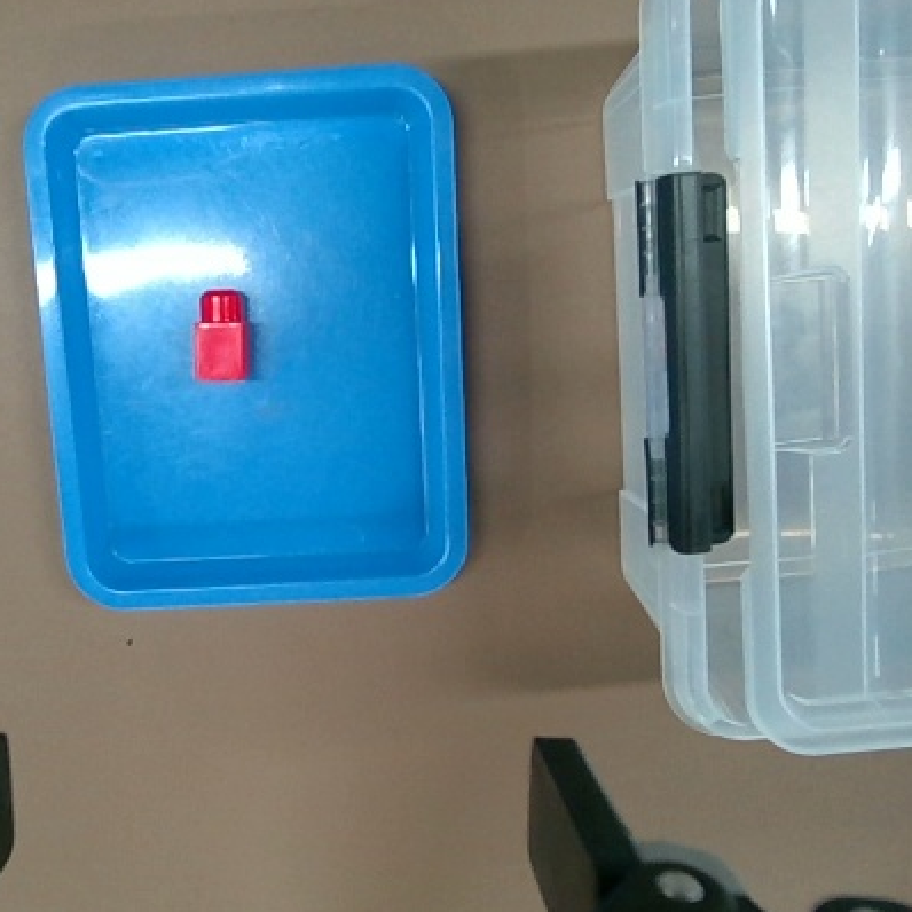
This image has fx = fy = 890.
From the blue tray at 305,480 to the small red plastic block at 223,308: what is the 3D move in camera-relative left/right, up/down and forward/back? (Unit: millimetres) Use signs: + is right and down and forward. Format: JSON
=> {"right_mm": -51, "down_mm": -110, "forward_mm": -39}
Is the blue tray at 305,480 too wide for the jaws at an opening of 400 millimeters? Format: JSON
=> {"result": false}
